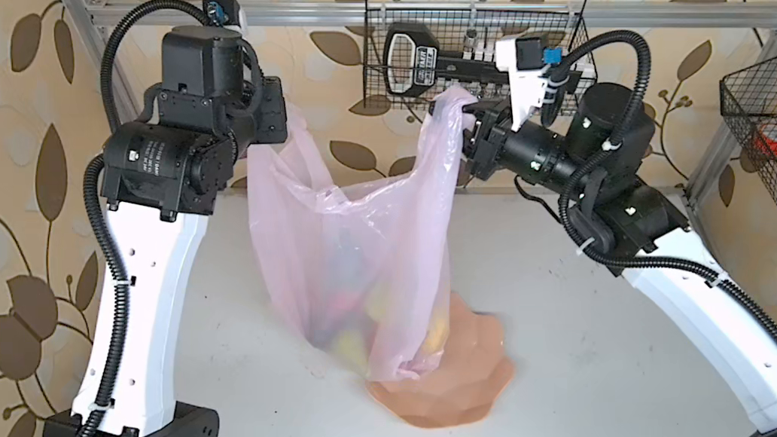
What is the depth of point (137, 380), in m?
0.425
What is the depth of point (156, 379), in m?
0.441
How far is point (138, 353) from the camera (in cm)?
42.4
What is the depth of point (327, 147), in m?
1.179
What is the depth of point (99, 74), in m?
0.525
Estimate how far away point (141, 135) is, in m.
0.429
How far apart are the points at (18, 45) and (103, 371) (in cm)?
62.4
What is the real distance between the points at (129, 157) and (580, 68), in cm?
66.5
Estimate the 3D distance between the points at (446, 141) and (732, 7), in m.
0.666
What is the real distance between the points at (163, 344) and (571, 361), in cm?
72.6
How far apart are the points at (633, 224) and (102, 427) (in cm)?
48.6
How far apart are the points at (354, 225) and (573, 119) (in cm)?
29.5
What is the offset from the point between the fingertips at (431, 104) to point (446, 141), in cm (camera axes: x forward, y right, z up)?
-2.2, 1.5, -4.6
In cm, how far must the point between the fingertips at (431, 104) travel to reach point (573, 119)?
17.2
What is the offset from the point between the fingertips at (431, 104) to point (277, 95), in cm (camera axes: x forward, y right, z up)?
-5.7, -16.3, -0.5
